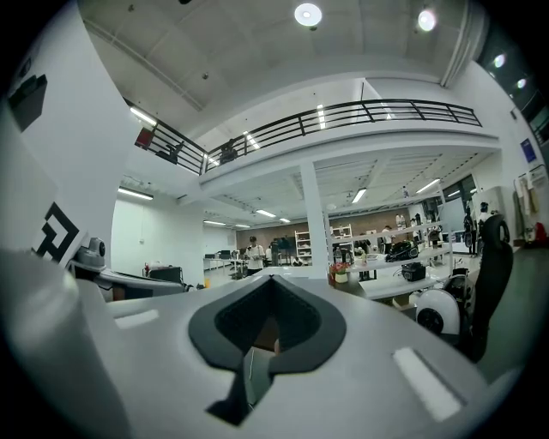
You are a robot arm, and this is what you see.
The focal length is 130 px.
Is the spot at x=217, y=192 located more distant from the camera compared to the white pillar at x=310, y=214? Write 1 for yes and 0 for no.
1

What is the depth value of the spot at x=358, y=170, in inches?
The depth is 96.6 inches.

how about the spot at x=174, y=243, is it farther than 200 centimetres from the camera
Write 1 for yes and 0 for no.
1

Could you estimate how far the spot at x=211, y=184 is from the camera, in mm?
It's 2547 millimetres away.

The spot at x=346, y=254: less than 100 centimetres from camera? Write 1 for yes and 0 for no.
0

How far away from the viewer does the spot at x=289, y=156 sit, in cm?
192.3 centimetres from the camera.

